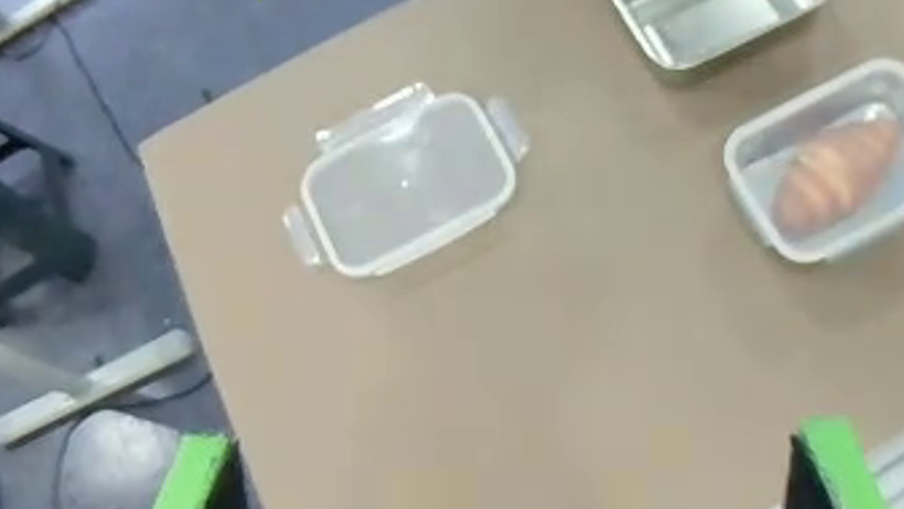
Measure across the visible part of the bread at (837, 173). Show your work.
Actual size ≈ 7.2 cm
Endpoints: (818, 135), (856, 209)
Apparent size = √((856 − 818)² + (209 − 135)²) = 83 px
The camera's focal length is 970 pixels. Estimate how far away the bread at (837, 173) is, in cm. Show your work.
Depth = focal length × actual size ÷ apparent size = 970 × 7.2 ÷ 83 = 84.1 cm
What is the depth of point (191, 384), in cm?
181.4
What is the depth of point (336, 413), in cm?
82.0
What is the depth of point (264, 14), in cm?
212.1
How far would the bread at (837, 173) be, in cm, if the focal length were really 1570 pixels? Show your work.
Depth = focal length × actual size ÷ apparent size = 1570 × 7.2 ÷ 83 = 136.2 cm
